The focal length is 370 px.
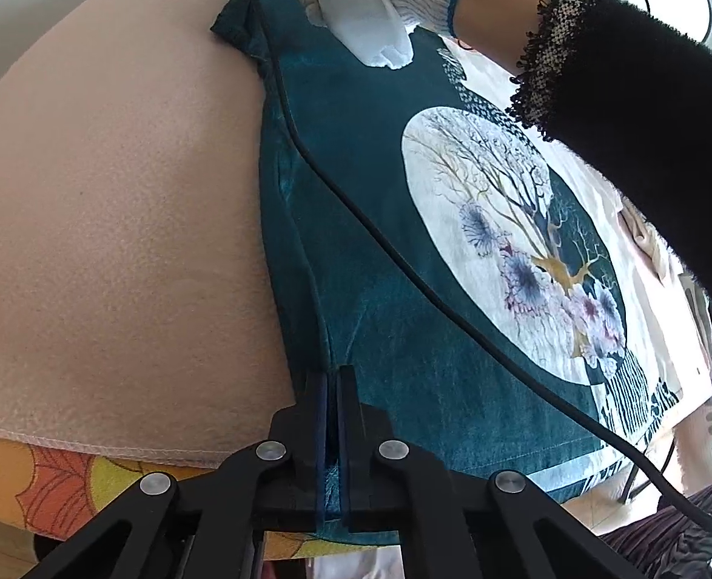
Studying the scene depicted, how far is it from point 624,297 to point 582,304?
0.435 feet

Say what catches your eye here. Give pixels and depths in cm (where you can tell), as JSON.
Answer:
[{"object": "pink fleece cloth", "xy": [84, 241], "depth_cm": 12.8}, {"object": "black cable", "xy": [399, 253]}, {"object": "small teal T-shirt", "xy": [369, 266], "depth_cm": 18.3}]

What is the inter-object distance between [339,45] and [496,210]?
0.652 ft

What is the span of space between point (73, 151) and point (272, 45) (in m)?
0.167

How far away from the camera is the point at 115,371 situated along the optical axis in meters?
0.115

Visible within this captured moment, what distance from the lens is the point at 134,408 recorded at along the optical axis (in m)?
0.113

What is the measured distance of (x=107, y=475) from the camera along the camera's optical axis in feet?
0.320

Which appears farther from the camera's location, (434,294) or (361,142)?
(361,142)

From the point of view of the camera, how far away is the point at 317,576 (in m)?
0.382

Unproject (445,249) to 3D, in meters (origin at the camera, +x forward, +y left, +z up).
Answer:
(0.216, -0.053, 0.024)

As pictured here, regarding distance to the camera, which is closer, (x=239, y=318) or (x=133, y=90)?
(x=239, y=318)

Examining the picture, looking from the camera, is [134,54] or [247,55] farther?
[247,55]

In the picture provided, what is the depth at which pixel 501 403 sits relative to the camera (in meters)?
0.182

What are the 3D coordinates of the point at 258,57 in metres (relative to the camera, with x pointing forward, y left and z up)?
(0.229, 0.070, 0.170)

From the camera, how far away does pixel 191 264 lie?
0.148 metres

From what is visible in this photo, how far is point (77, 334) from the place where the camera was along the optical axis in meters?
0.113

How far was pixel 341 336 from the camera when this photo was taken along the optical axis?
157 millimetres

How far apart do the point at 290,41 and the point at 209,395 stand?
0.266 metres
